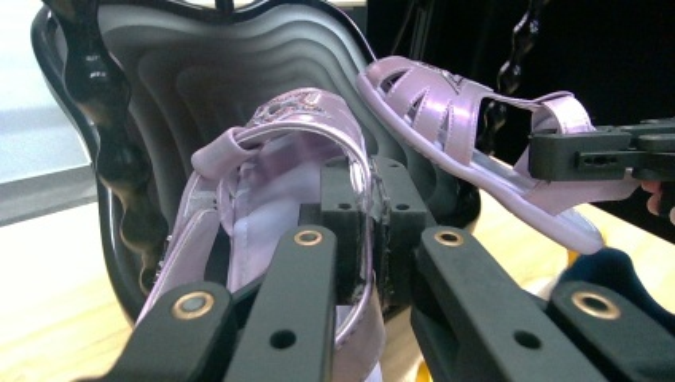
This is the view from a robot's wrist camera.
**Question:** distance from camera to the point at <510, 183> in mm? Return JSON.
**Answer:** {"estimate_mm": 200}

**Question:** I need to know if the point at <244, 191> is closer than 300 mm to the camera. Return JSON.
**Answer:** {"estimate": true}

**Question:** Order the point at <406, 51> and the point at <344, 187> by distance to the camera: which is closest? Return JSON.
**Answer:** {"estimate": "point at <344, 187>"}

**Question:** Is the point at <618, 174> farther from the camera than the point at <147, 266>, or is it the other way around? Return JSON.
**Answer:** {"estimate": "point at <618, 174>"}

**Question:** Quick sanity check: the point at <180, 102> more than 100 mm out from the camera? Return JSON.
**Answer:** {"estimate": true}

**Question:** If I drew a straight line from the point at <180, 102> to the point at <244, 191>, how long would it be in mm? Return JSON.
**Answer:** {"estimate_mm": 157}

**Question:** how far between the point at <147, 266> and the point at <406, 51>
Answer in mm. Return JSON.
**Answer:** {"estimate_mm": 1583}

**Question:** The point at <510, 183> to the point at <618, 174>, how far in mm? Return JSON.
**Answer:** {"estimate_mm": 49}

